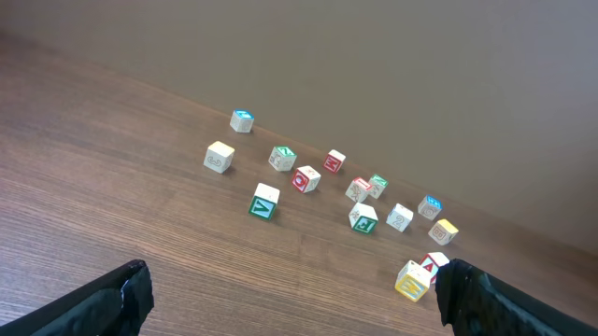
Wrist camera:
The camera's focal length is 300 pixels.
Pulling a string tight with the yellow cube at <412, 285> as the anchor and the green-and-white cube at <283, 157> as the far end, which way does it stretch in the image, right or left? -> left
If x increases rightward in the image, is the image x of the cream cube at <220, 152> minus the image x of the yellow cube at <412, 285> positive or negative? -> negative
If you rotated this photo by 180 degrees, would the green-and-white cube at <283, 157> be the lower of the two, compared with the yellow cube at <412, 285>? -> yes
